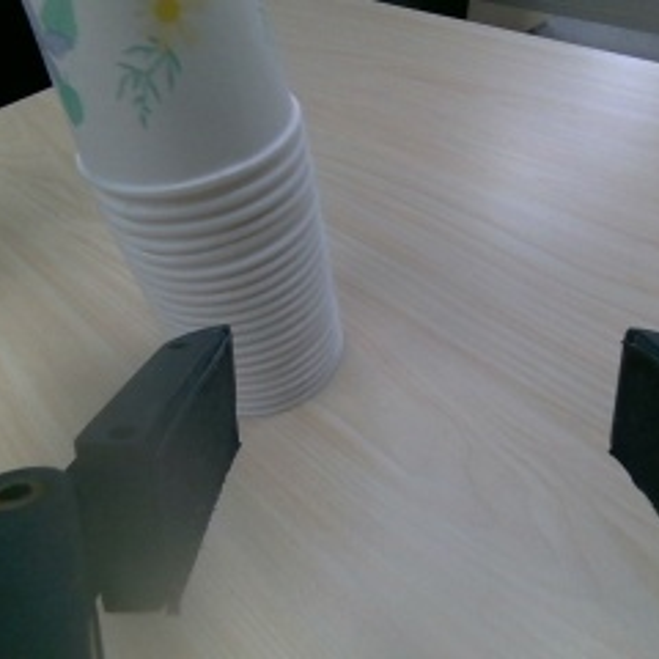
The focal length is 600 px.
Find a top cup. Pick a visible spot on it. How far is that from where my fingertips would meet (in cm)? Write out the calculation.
Where the fingertips would meet: at (419, 363), depth ≈ 11.2 cm
Top cup: at (160, 64), depth ≈ 15.0 cm
Ahead = object depth - fingertip depth = 15.0 - 11.2 = 3.8 cm
Right of the fingertips ≈ -6.2 cm
Down from the fingertips ≈ -7.3 cm
Distance = √(ahead² + right² + down²) = √(3.8² + (-6.2)² + (-7.3)²) = 10.3 cm
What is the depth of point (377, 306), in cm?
28.1
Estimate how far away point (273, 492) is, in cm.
21.9
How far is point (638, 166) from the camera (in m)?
0.340
